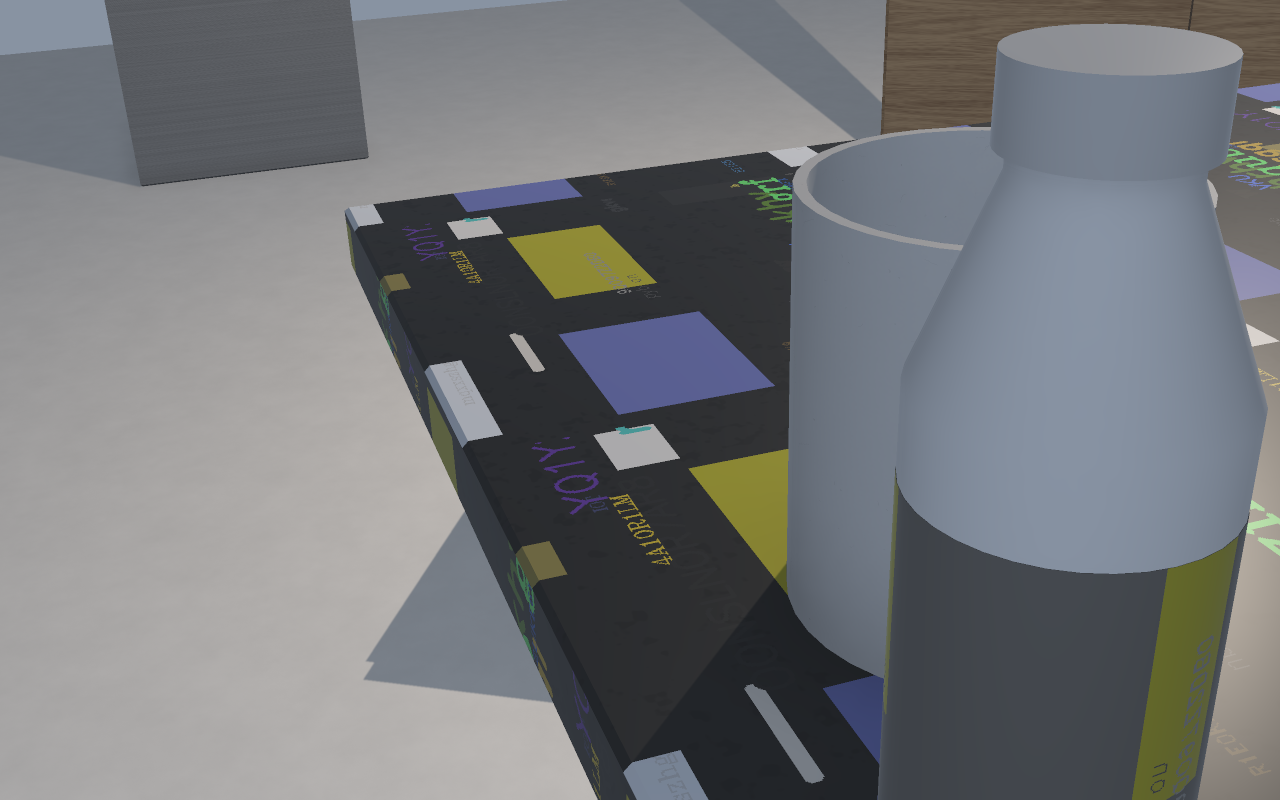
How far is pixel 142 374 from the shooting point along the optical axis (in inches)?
82.90

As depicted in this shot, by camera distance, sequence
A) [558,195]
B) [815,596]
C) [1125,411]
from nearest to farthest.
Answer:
[1125,411] < [815,596] < [558,195]

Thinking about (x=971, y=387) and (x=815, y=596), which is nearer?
(x=971, y=387)

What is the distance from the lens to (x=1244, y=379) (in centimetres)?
18.6

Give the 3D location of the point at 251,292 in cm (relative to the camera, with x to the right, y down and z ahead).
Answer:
(-65.8, -18.2, 239.2)

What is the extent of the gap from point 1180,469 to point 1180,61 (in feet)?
0.167

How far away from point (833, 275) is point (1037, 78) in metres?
0.117

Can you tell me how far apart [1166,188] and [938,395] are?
4.0cm

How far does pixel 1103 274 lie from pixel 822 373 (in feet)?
0.417

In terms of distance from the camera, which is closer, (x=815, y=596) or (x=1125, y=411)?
(x=1125, y=411)

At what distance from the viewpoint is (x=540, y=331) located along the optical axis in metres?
0.503

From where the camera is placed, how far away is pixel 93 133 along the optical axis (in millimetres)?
3356

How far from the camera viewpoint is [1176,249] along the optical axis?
7.02 inches

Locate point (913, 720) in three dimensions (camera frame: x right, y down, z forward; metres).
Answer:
(0.042, 0.049, 0.216)

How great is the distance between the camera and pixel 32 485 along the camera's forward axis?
1809mm

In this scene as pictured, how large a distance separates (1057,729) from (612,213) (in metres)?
0.443

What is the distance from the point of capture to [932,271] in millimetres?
272

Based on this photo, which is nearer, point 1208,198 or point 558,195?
point 1208,198

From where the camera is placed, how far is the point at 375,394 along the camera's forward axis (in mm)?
2017

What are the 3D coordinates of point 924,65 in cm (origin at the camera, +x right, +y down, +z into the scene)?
(28.0, -33.0, 139.2)

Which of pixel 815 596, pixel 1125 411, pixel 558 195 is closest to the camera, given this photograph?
pixel 1125 411

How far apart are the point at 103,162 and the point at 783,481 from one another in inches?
119.86

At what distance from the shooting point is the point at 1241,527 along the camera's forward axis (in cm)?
19.5
